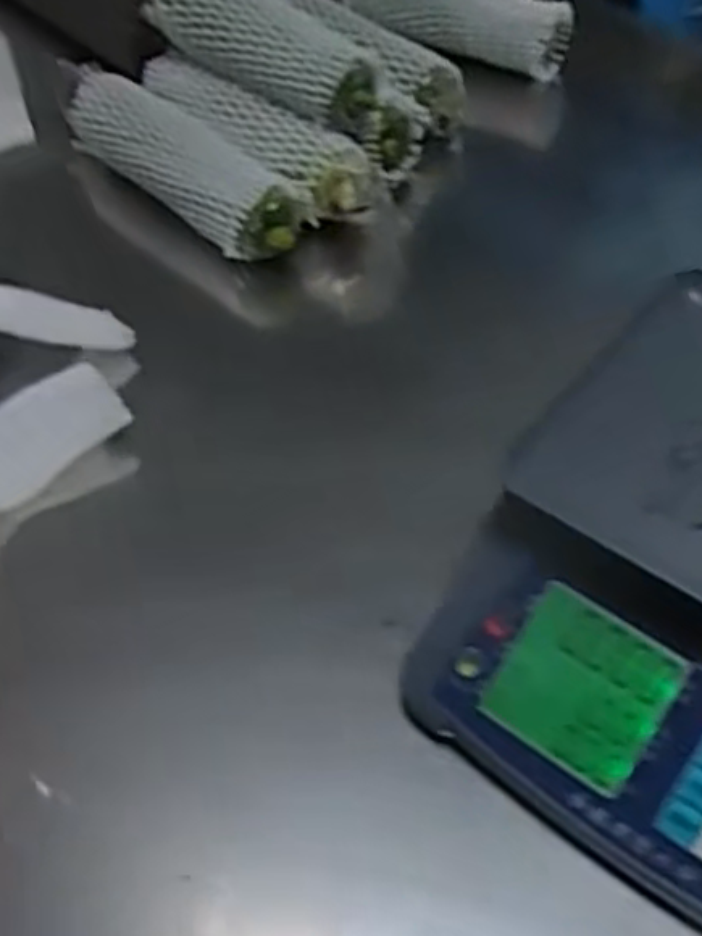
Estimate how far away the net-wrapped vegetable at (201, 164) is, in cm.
89.6
